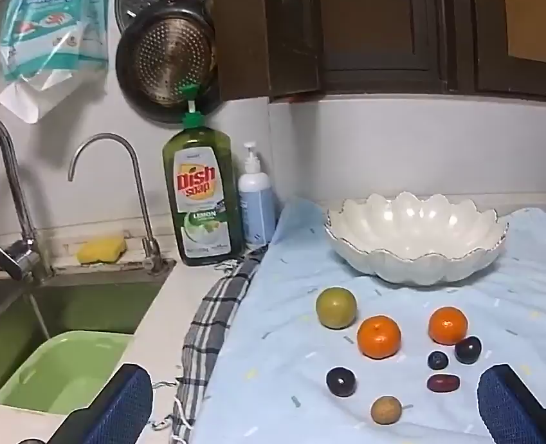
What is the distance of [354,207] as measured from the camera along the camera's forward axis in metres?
0.676

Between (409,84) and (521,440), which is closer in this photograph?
(521,440)

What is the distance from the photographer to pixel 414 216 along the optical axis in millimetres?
678

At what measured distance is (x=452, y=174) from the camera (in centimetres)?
69.8

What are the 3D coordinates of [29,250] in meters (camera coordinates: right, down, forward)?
(-0.488, 0.046, 0.680)

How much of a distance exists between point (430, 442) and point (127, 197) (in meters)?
0.683

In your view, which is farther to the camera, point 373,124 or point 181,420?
point 373,124

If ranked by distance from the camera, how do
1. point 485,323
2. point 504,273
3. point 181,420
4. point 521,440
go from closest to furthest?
point 521,440, point 181,420, point 485,323, point 504,273

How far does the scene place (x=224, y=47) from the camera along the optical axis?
0.397 metres

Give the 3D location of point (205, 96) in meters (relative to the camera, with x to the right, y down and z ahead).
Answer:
(-0.119, -0.215, 0.653)

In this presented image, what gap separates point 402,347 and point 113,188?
2.015 ft

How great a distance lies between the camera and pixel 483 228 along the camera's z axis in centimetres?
57.6

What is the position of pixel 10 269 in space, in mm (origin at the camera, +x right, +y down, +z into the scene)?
(-504, 79, 632)

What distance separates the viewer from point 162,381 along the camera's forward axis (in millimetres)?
382

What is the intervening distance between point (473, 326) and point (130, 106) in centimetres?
66.9

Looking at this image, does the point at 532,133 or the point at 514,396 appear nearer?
the point at 514,396

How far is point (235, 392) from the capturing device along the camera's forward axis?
0.355 meters

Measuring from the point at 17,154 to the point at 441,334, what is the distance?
863 mm

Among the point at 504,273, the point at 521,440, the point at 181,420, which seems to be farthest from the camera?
the point at 504,273

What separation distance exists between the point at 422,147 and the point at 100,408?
705 mm

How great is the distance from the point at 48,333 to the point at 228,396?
22.61 inches

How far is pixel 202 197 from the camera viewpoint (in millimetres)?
620

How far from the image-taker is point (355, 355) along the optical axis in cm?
39.4
